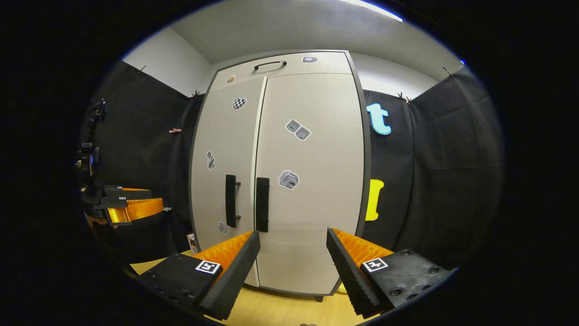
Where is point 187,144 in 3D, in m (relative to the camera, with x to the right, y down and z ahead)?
(-0.801, -0.196, 0.892)

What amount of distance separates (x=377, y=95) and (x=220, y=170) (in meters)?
1.145

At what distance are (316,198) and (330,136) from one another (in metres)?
0.160

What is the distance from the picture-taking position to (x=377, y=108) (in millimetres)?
810

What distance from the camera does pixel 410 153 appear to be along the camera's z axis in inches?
28.87

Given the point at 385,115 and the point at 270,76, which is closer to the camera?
the point at 270,76

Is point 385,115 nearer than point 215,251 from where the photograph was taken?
No

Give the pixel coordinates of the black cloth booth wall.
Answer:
[447,181]

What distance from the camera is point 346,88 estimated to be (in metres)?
0.306

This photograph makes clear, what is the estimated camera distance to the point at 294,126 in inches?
13.06

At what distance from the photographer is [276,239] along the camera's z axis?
32.2 centimetres

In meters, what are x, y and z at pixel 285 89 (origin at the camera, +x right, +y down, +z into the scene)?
(-0.016, -0.243, 0.346)

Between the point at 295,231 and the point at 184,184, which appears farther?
the point at 184,184

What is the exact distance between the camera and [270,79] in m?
0.363

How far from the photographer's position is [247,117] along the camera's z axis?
13.56 inches

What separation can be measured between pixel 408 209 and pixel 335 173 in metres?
0.879

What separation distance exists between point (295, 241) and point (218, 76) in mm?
764

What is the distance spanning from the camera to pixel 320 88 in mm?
323
